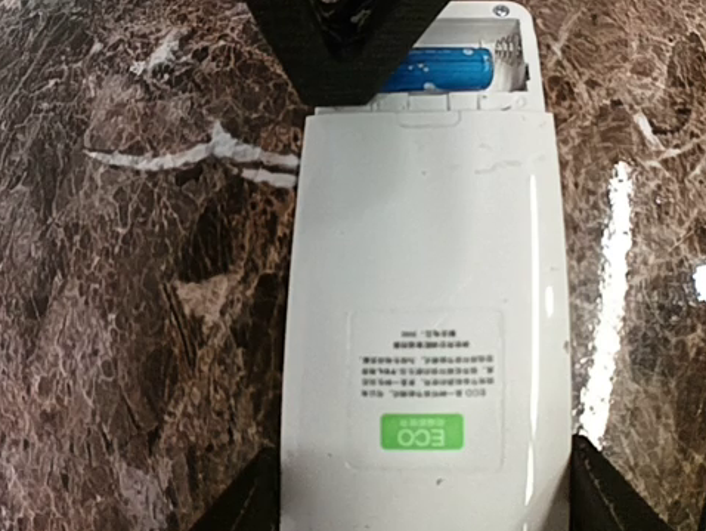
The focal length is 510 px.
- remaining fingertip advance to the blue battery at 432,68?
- The blue battery at 432,68: 2.0 in.
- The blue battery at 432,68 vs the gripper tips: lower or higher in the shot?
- In the shot, the blue battery at 432,68 appears higher than the gripper tips.
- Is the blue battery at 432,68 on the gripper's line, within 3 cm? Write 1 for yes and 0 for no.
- 0
